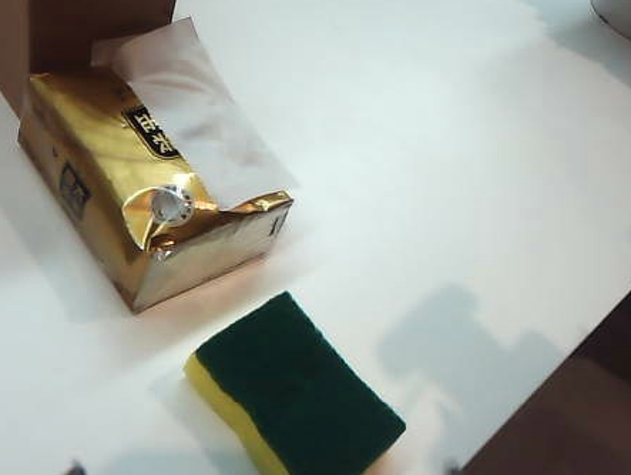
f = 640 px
Need depth of the spot at pixel column 235, row 160 from the camera.

approx. 38.3 cm

Guess how far the spot at pixel column 571, row 233 is from the lens.

approx. 55.6 cm

what is distance of the spot at pixel column 284, row 104 to the camera

approx. 52.0 cm

the camera and the spot at pixel column 420, row 160 less than 28 cm apart? True or false?

false

